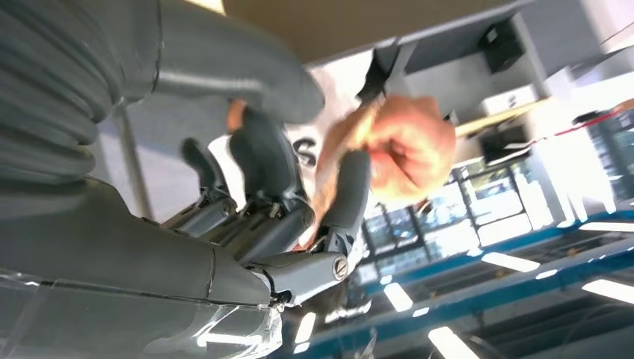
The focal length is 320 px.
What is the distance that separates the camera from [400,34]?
0.903 ft

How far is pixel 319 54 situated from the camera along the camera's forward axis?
0.917 feet

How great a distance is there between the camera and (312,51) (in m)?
0.282

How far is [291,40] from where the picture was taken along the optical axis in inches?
11.43
